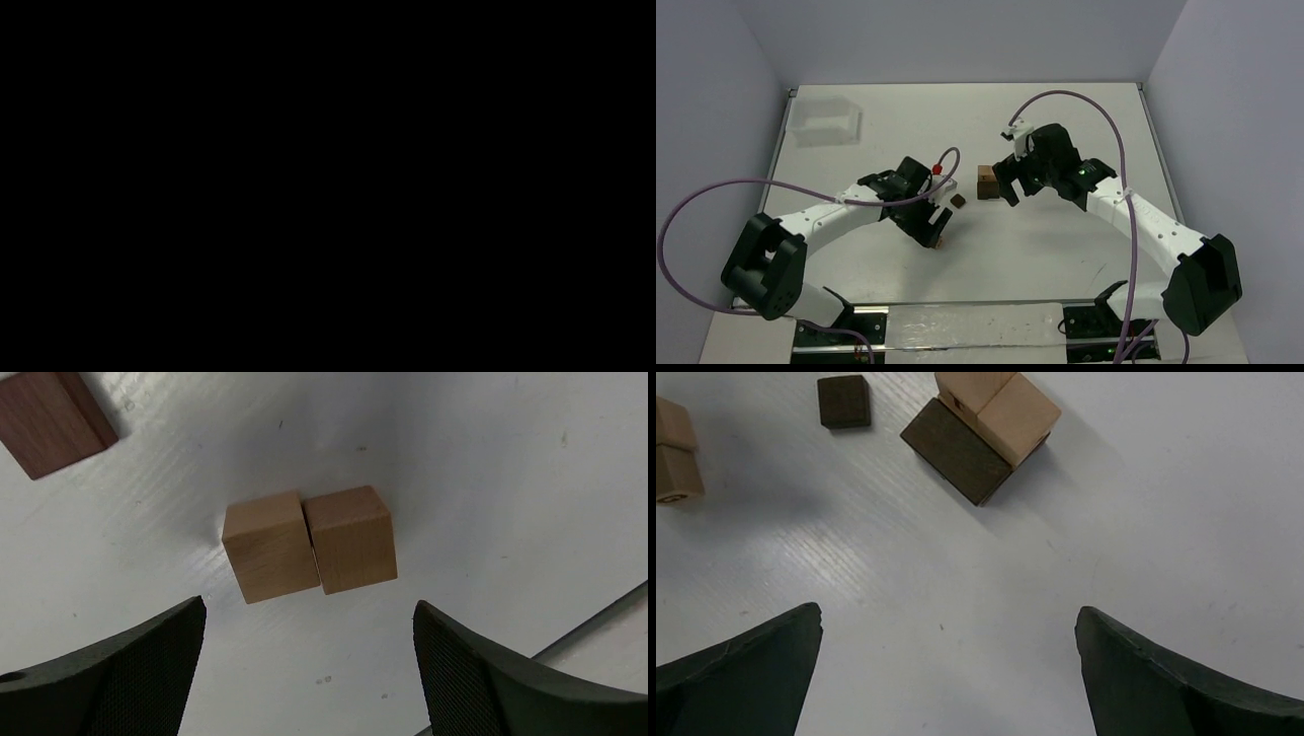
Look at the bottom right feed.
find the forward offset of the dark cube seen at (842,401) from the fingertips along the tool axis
17.5 centimeters
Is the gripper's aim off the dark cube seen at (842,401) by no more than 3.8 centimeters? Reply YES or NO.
NO
